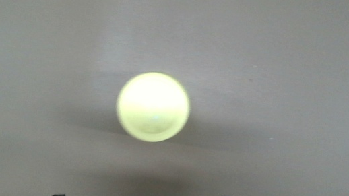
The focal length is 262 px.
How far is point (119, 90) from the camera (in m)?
0.288
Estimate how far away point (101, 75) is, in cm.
28.8
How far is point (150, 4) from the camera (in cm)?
28.5
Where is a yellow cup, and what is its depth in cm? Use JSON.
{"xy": [153, 108], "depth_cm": 20.6}
